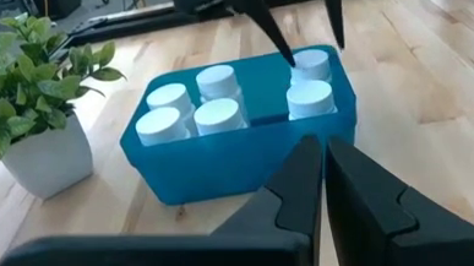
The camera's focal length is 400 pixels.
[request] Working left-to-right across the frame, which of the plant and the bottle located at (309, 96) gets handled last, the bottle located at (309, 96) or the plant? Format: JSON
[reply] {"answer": "the bottle"}
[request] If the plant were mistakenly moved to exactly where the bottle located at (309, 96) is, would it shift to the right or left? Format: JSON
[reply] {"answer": "right"}
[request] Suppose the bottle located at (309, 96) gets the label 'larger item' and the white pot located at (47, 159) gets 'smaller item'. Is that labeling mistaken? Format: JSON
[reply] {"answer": "yes"}
